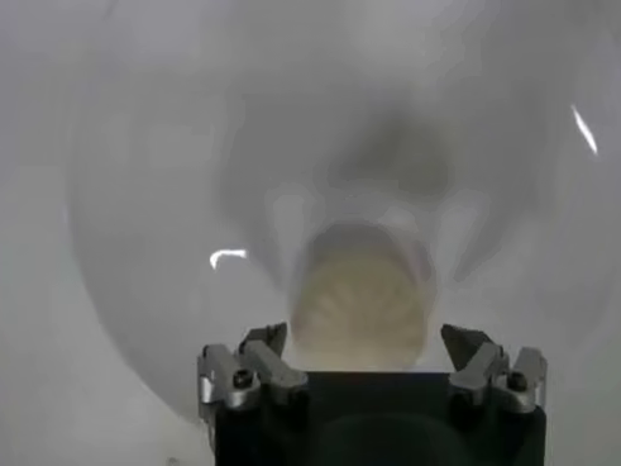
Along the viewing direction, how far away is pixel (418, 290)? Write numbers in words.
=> ten inches
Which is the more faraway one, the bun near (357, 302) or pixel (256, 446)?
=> the bun near (357, 302)
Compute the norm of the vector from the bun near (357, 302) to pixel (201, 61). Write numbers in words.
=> six inches
